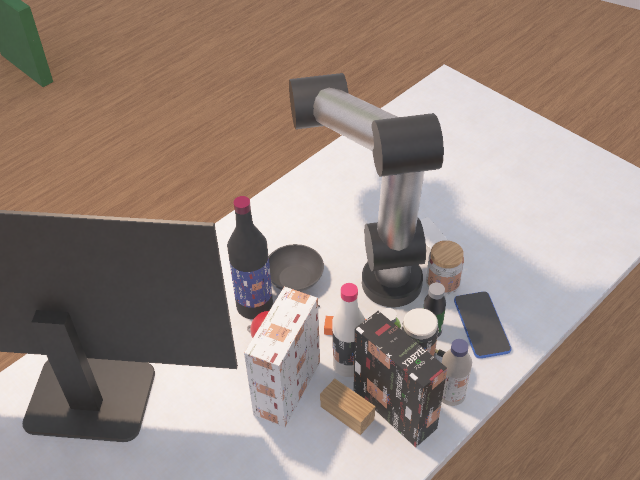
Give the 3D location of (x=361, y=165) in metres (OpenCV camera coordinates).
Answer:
(0.099, -0.177, 2.023)

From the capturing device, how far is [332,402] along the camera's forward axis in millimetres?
1539

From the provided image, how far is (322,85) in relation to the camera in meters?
1.597

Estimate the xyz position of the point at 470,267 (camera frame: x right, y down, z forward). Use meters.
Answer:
(0.319, 0.058, 1.805)

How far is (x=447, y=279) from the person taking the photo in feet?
5.620

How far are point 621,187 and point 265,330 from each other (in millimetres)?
972

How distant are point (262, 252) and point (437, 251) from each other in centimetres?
36.0

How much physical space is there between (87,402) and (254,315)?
1.192ft

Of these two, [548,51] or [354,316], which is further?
[548,51]

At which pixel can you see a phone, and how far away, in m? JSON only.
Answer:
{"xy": [482, 325], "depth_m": 1.694}

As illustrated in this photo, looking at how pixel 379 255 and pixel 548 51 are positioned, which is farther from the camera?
pixel 548 51

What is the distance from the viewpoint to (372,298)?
5.704 feet

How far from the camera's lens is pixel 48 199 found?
2.842 metres

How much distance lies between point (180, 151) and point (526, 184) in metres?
1.418

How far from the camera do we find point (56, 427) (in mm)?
1557

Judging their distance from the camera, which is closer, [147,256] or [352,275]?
[147,256]

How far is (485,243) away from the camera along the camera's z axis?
185.0cm

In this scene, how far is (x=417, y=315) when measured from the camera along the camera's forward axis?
156.0 cm
